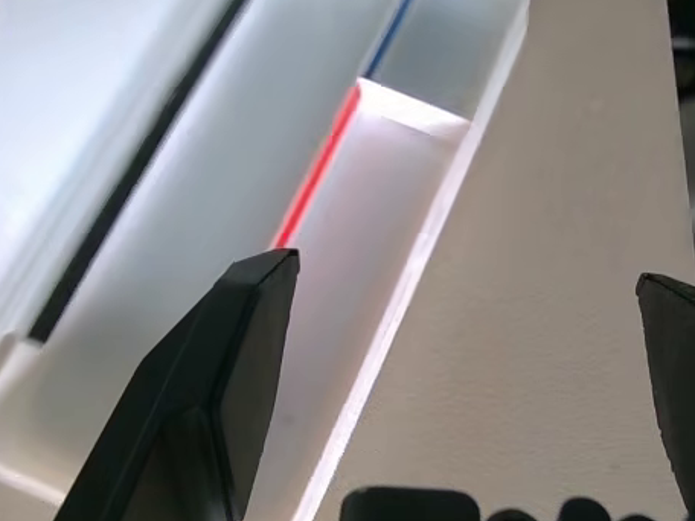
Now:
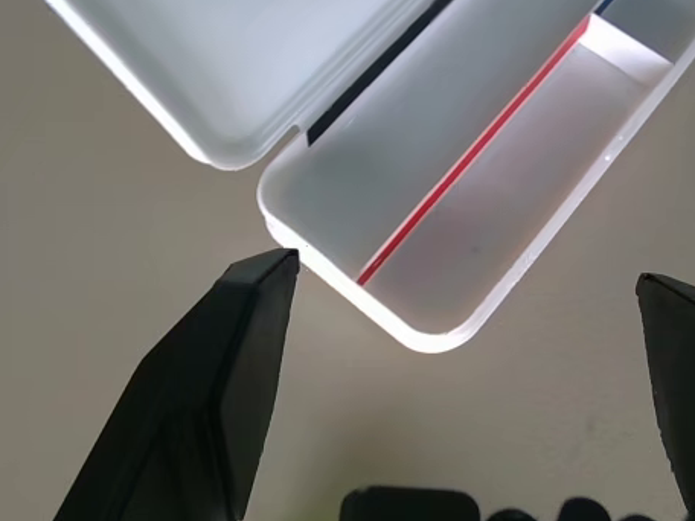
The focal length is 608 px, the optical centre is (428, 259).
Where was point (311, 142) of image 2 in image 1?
[43, 341]
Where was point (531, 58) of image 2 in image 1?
[305, 146]
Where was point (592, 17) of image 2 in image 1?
[364, 81]
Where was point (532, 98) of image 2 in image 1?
[319, 196]
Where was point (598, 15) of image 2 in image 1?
[371, 77]
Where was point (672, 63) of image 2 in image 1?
[472, 112]
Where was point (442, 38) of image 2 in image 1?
[189, 149]
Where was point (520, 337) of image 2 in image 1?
hidden
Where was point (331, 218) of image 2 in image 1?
[94, 434]
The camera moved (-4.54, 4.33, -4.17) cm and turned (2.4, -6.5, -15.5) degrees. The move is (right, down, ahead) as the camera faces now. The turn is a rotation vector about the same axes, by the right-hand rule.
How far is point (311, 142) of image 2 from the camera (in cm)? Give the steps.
In image 1: (43, 341)
Lens distortion: small
Corrected for the turn = (43, 341) rotated by (-2.4, 6.5, 15.5) degrees = (121, 270)
Parallax in x = 121 − 311 = -190 px
Pixels from centre = 121 − 428 = -307 px
Depth = (focal length × move right − pixels from centre × move ahead) / parallax = (608 × (-4.54) − (-307) × (-4.17)) / (-190) = (-2760.32 − 1280.19) / (-190) = -4040.51 / (-190) = 21.3 cm
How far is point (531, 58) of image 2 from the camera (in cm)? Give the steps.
In image 1: (305, 146)
Lens distortion: small
Corrected for the turn = (305, 146) rotated by (-2.4, 6.5, 15.5) degrees = (406, 154)
Parallax in x = 406 − 531 = -125 px
Pixels from centre = 406 − 428 = -22 px
Depth = (focal length × move right − pixels from centre × move ahead) / parallax = (608 × (-4.54) − (-22) × (-4.17)) / (-125) = (-2760.32 − 91.74) / (-125) = -2852.06 / (-125) = 22.8 cm
